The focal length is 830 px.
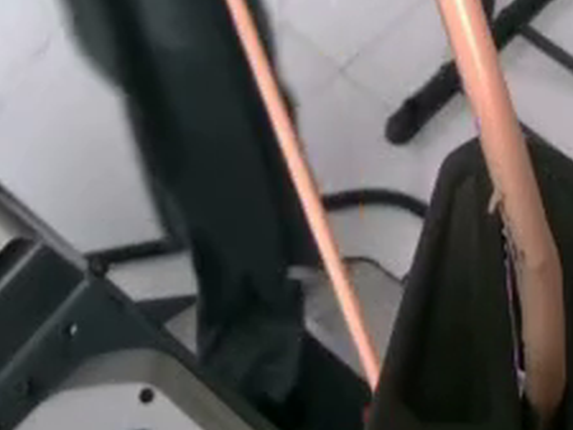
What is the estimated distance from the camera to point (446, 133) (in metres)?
1.209

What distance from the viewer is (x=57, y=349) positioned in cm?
43.9

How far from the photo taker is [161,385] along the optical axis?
408 millimetres

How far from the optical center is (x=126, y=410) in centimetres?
40.8

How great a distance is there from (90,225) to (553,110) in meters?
0.696

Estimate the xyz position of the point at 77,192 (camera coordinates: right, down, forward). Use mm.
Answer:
(-291, -34, 1243)

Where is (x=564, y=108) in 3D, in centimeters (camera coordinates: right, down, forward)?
(42.2, -16.4, 120.6)

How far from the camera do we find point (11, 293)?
0.432m

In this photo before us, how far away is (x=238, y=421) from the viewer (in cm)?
40.3

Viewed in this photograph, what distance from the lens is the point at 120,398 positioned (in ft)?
1.343

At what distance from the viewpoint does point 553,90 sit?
1.219 meters

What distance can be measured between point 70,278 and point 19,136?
0.906 meters

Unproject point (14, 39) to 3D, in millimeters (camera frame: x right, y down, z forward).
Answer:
(-414, -274, 1355)

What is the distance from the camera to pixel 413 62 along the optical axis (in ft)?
4.167
